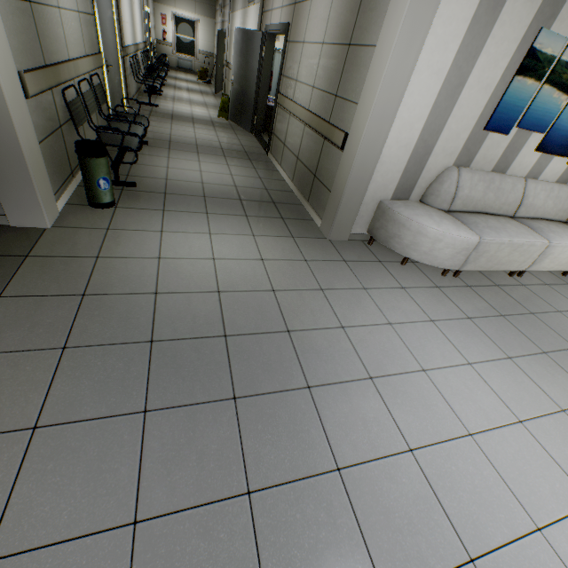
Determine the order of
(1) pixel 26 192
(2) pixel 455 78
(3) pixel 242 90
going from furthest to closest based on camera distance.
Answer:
(3) pixel 242 90 → (2) pixel 455 78 → (1) pixel 26 192

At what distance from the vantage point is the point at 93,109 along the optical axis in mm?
3865

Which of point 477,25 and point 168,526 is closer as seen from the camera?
point 168,526

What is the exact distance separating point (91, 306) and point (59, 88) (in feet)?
8.55

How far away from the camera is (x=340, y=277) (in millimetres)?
3053

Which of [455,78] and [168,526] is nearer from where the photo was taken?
[168,526]

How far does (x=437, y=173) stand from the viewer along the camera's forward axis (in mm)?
3502

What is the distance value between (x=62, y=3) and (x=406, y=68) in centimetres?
377

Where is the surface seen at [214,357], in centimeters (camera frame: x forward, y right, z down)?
(196, -48, 50)

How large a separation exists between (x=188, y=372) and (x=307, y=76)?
4.50 metres

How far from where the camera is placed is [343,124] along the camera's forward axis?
3.32 meters

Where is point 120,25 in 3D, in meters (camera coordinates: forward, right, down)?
(6.03, -3.48, -5.49)

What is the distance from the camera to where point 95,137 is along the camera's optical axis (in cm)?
425

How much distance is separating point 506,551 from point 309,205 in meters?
3.81

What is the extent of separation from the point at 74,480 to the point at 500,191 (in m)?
4.93

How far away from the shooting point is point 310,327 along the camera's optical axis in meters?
2.38

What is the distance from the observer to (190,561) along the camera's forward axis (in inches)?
46.2

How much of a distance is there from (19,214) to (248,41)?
6697 millimetres

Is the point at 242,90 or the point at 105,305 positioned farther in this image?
the point at 242,90

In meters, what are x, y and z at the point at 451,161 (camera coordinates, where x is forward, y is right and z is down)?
(3.45, 2.03, -1.48)

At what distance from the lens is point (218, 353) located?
78.2 inches

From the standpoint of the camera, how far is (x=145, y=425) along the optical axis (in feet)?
5.04

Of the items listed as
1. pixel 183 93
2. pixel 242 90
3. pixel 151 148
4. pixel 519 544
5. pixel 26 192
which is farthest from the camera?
pixel 183 93
